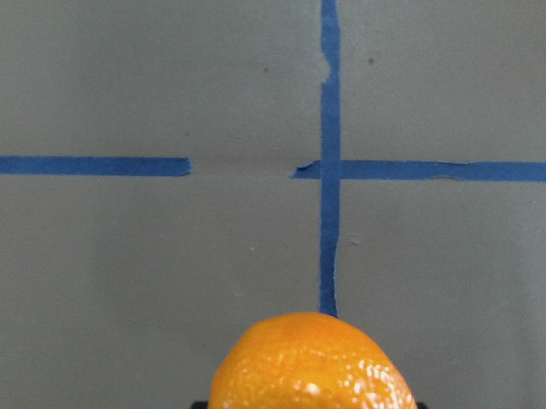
Tell me how far into the scene the surface at (x=189, y=31) sits, measured from the camera. [m] Just the number.
=> 0.212
Tell me how far into the scene the surface at (x=96, y=80) sits, measured from the camera. [m] Just the number.
=> 0.212
Tell me how far into the scene the surface at (x=107, y=391) sits, measured from the camera. [m] Just the number.
=> 0.199
